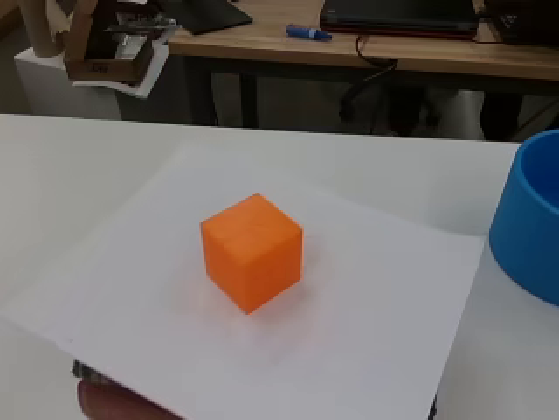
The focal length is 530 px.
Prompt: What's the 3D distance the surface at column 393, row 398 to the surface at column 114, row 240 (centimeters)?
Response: Estimated: 23.8 cm.

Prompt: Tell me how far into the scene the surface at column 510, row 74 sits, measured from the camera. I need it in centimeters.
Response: 116.8 cm from the camera.

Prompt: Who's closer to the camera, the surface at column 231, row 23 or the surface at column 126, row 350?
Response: That's the surface at column 126, row 350.

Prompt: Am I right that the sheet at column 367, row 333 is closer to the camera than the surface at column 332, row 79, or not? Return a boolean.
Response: true

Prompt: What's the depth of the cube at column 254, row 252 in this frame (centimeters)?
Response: Around 33.9 cm.

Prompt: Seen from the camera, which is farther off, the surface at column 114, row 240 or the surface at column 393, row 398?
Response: The surface at column 114, row 240 is farther.

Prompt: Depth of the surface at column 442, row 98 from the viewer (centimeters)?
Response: It's 250.1 cm away.

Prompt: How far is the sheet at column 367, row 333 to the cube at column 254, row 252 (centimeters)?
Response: Around 9.4 cm.

